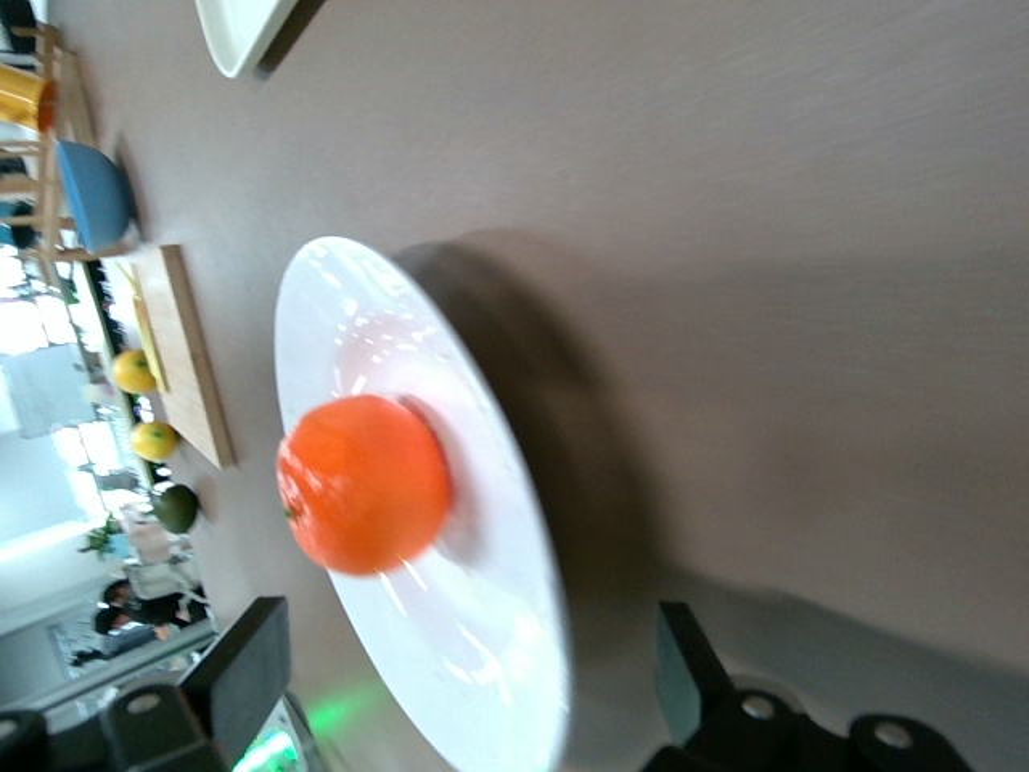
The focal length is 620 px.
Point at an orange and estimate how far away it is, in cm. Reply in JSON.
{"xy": [365, 494], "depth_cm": 22.8}
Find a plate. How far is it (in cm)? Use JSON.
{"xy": [462, 628], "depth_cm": 26.9}
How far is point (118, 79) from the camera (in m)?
0.620
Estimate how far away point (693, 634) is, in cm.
12.9
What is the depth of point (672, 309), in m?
0.151
